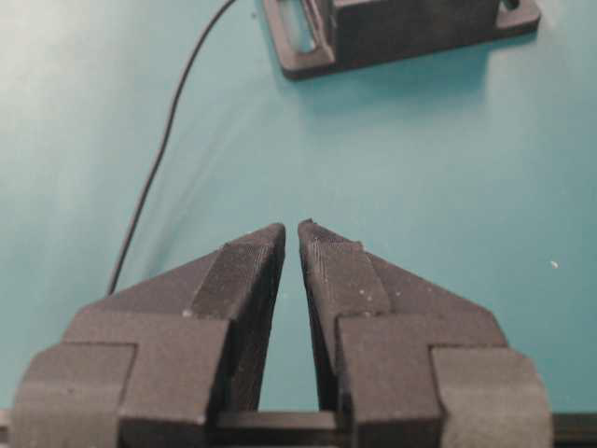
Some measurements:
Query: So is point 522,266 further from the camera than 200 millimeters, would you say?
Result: Yes
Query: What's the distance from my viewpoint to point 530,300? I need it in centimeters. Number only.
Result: 29.3
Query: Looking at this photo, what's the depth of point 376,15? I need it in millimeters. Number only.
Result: 345
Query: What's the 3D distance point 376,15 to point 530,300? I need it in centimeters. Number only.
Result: 17.8
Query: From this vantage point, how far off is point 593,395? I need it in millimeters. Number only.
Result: 267
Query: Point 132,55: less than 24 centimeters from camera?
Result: No
